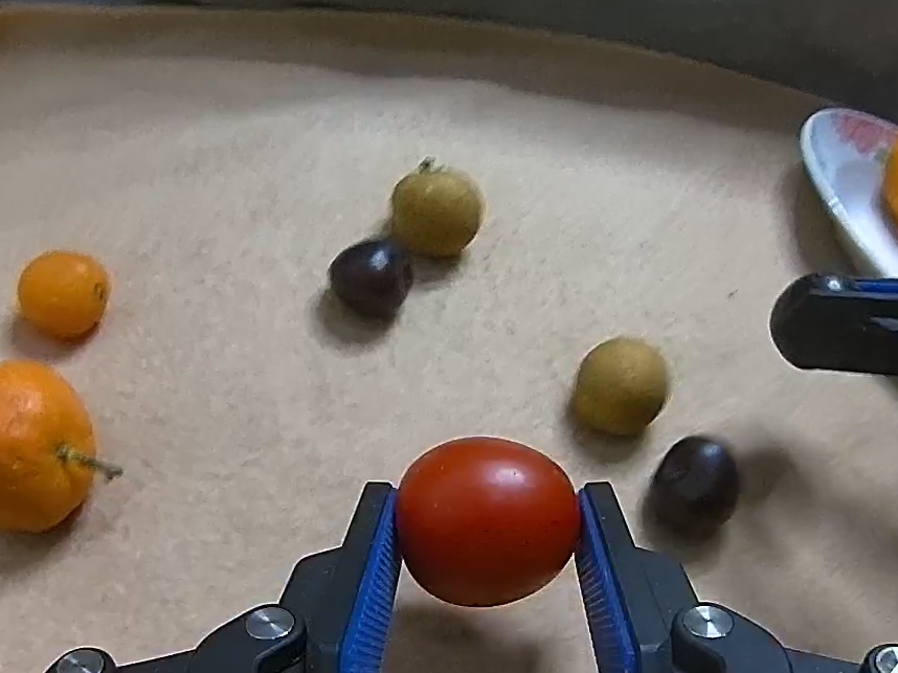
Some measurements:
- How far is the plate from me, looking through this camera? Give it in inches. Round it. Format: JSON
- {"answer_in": 11}
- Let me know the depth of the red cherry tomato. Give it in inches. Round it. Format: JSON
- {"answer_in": 4}
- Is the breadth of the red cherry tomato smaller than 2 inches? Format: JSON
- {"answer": true}
